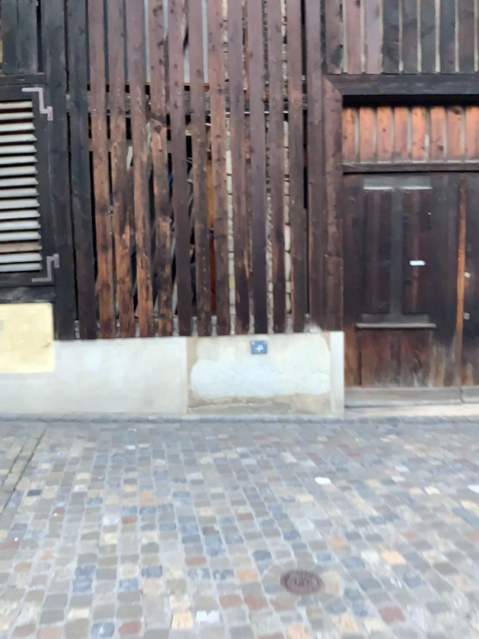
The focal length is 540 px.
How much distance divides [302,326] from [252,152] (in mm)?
1629

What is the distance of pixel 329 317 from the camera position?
490 cm

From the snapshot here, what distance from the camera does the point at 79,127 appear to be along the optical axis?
4629 mm

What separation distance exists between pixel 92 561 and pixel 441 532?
5.75 feet

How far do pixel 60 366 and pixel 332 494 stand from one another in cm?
268

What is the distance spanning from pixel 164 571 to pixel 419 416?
320 cm

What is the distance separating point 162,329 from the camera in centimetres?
482

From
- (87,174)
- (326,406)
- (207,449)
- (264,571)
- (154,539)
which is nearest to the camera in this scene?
(264,571)

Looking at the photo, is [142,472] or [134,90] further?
[134,90]

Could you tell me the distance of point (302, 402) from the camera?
4.98 m

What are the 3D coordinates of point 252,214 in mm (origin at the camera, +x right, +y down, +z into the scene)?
(121, -875, 4809)

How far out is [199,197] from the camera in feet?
15.6

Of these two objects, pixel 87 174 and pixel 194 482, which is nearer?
pixel 194 482

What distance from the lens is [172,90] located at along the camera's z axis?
4.67 meters

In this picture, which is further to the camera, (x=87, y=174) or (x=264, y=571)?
(x=87, y=174)

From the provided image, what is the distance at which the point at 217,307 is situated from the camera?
4836 mm

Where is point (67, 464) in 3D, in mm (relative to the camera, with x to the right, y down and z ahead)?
(-1159, 1028, 3641)

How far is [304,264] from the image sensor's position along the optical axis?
193 inches

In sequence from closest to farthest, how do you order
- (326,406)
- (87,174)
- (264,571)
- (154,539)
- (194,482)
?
(264,571) → (154,539) → (194,482) → (87,174) → (326,406)

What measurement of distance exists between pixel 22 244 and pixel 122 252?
33.5 inches

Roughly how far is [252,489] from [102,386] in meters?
2.00

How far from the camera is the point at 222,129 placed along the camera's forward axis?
4.76 metres

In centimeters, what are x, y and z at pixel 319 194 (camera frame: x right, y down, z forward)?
(72, -105, 480)
